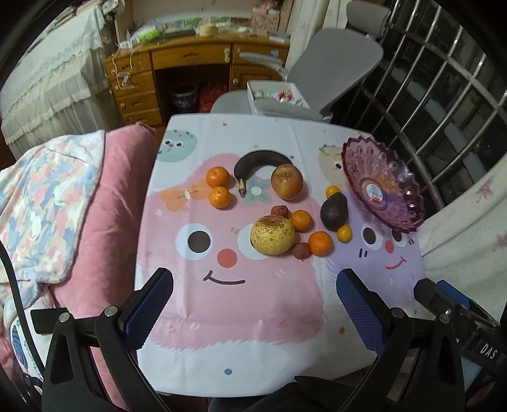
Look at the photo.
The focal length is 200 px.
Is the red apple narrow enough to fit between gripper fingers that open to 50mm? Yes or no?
No
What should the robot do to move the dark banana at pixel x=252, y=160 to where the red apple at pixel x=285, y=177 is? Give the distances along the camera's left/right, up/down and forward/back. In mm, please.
Right by 61mm, then down by 45mm, then back by 47mm
